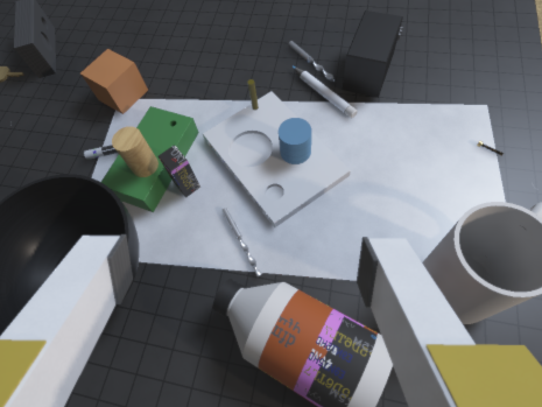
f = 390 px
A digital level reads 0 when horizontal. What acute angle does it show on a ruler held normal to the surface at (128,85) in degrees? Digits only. 0
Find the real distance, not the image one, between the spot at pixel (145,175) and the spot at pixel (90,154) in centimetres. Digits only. 9.5
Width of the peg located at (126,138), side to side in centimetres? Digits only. 2.8
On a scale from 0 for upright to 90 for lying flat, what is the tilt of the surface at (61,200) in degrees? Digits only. 16
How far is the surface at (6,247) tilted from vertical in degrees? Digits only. 18
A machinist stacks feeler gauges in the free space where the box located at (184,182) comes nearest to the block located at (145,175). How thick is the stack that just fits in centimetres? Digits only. 0.5
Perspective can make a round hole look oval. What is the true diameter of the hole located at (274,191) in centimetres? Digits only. 1.9
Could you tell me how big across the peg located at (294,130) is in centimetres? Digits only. 3.3
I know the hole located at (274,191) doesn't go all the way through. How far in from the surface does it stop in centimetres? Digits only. 0.5
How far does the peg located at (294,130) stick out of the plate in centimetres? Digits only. 3.6
